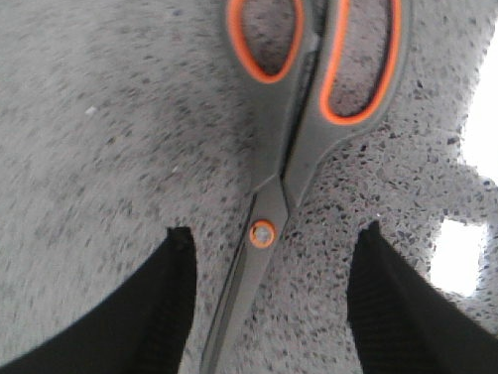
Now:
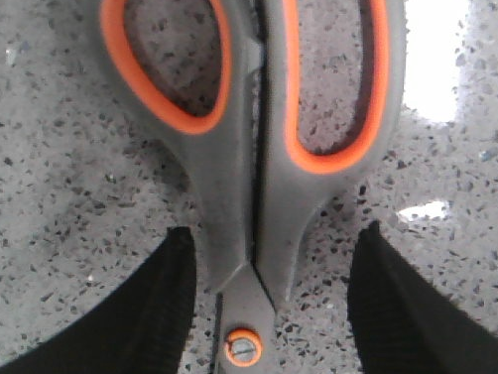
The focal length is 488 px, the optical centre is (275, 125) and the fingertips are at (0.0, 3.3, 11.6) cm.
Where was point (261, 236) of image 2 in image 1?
[290, 160]
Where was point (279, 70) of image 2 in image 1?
[326, 54]
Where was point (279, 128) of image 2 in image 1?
[317, 90]
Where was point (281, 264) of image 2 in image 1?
[299, 179]
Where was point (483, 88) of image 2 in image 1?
[456, 95]
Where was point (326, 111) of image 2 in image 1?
[351, 90]
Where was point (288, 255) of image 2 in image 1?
[305, 173]
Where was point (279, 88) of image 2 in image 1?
[323, 65]
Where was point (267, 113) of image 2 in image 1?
[312, 81]
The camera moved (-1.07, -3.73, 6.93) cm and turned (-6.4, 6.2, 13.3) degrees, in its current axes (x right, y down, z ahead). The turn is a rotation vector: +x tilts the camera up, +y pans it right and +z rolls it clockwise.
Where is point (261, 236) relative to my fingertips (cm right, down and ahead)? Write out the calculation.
In image 1: (290, 160)
Lens distortion: small
Without the rotation = (290, 160) rotated by (6.4, -6.2, -13.3) degrees = (239, 108)
Parallax in y = 108 − 236 = -128 px
Pixels from centre = 108 − 125 = -17 px
Depth = (focal length × move down − pixels from centre × move ahead) ÷ parallax = (488 × (-3.73) − (-17) × 6.93) ÷ (-128) = (-1820.24 − (-117.81)) ÷ (-128) = -1702.43 ÷ (-128) = 13.3 cm
Right of the camera = (x − centre x) × depth ÷ focal length = (261 − 275) × 13.3 ÷ 488 = -0.4 cm
Down from the camera = (y − centre y) × depth ÷ focal length = (236 − 125) × 13.3 ÷ 488 = 3.0 cm
From the fingertips = (right, down, depth) − fingertips = (-0.4, 3.0, 13.3) − (0.0, 3.3, 11.6) = (-0.4, -0.3, 1.7) cm
Between the fingers? no
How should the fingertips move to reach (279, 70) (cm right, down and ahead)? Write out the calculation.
In image 1: (326, 54)
Lens distortion: small
Without the rotation = (326, 54) rotated by (6.4, -6.2, -13.3) degrees = (250, -6)
Parallax in y = -6 − 70 = -76 px
Pixels from centre = -6 − 125 = -131 px
Depth = (focal length × move down − pixels from centre × move ahead) ÷ parallax = (488 × (-3.73) − (-131) × 6.93) ÷ (-76) = (-1820.24 − (-907.83)) ÷ (-76) = -912.41 ÷ (-76) = 12.0 cm
Right of the camera = (x − centre x) × depth ÷ focal length = (279 − 275) × 12.0 ÷ 488 = 0.1 cm
Down from the camera = (y − centre y) × depth ÷ focal length = (70 − 125) × 12.0 ÷ 488 = -1.4 cm
From the fingertips = (right, down, depth) − fingertips = (0.1, -1.4, 12.0) − (0.0, 3.3, 11.6) = (0.1, -4.7, 0.4) cm
Between the fingers? no
